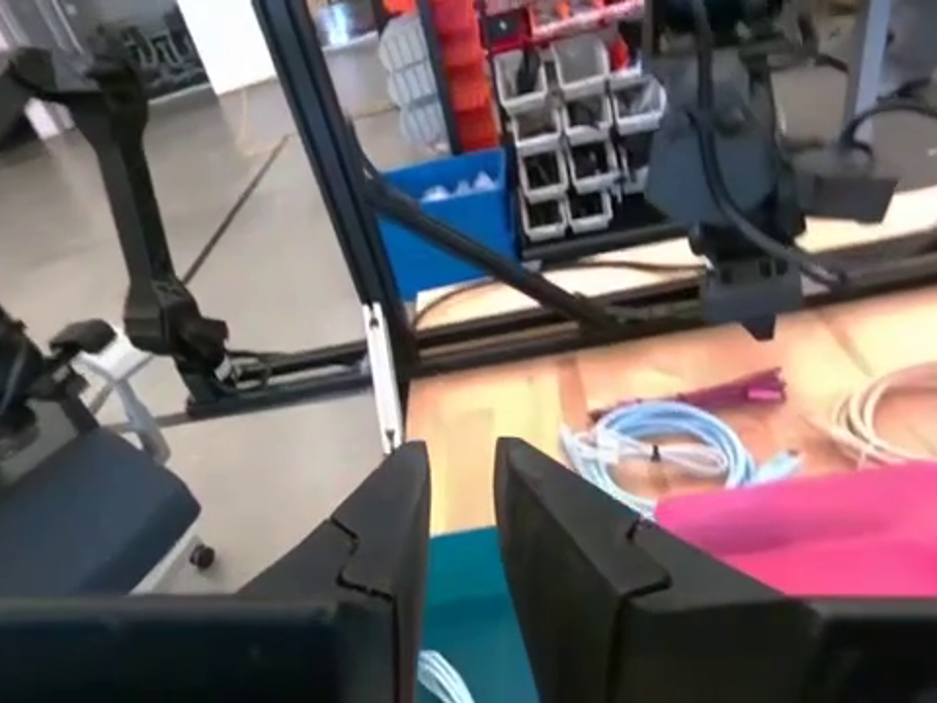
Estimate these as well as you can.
Input: Looking at the gripper, is the teal tray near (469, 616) off to its left or its right?
Output: right
Input: How much should the hand move up or down, in its own frame, to line up with the teal tray, in cm?
Output: down by 29.4
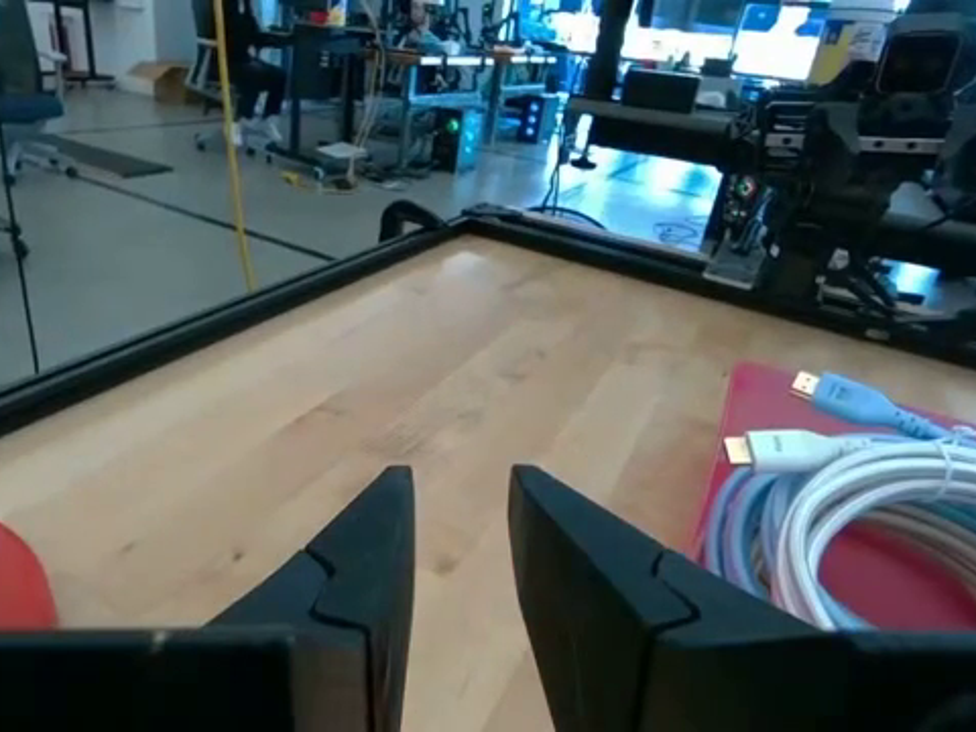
Input: Looking at the gripper, is the red tray near (883, 578) off to its left or its right?
Output: right
Input: How much should the hand move up or down, in its own frame, to line up with the red tray near (883, 578), in cm?
Output: down by 15.3
